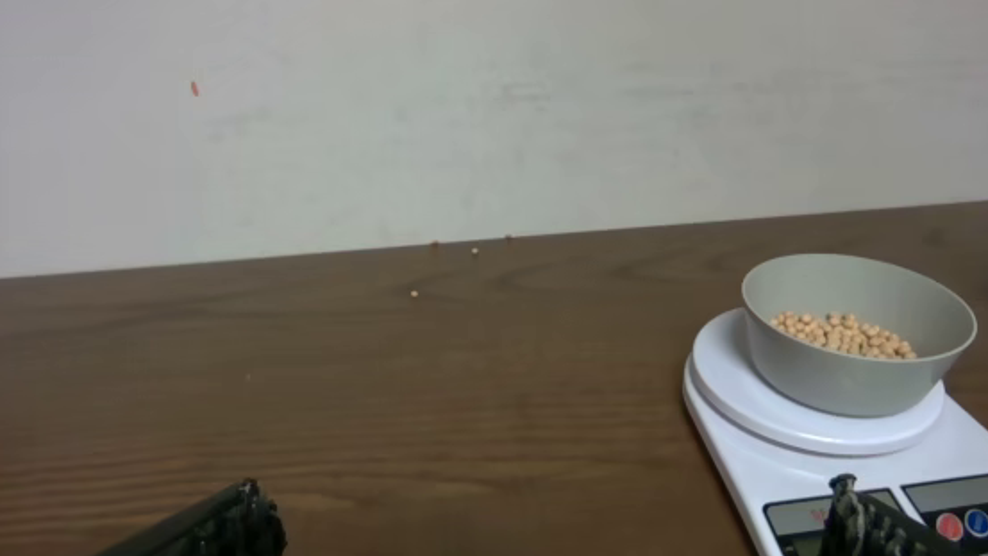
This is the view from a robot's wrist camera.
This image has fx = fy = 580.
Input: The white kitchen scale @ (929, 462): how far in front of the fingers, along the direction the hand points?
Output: 7 inches.
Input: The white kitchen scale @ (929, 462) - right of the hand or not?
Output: Yes.
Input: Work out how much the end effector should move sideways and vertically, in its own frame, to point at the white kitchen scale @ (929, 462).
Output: Right 8 inches, then down 5 inches.
